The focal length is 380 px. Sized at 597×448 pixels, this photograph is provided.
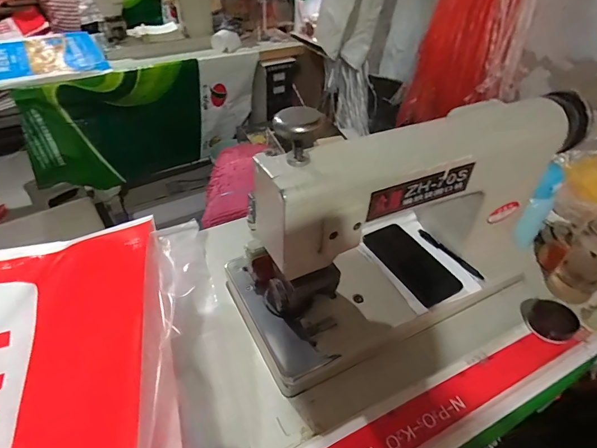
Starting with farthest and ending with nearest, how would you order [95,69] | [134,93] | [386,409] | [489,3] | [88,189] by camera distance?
[88,189], [134,93], [95,69], [489,3], [386,409]

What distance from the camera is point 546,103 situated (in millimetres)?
579

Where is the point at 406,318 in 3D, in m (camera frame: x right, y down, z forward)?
(0.158, 0.139, 0.560)

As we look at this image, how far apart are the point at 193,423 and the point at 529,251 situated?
0.647 m

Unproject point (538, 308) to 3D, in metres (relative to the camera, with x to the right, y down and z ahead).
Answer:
(0.377, 0.134, 0.605)

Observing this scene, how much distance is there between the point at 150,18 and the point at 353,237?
2588 millimetres

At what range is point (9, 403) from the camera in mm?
420

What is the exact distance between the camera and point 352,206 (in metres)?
0.432

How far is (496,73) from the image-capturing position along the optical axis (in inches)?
39.88

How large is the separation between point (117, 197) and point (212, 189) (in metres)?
0.833

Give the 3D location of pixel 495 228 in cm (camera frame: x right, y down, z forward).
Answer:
(34.8, 0.9, 68.4)

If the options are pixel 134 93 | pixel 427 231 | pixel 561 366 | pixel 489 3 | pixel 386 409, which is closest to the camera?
pixel 386 409

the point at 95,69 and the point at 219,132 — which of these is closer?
the point at 95,69

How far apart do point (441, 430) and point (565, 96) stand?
50.3 cm

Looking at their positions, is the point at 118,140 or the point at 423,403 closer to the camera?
the point at 423,403

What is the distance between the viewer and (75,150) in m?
1.504

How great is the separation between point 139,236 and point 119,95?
1098mm

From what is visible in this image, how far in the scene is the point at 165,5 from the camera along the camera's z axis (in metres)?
2.434

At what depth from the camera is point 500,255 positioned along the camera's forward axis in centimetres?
66.9

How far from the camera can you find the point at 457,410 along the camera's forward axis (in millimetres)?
508

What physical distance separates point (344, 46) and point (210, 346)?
1.336 meters

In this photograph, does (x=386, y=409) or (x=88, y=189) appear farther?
(x=88, y=189)

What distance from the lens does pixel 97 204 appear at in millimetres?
1715
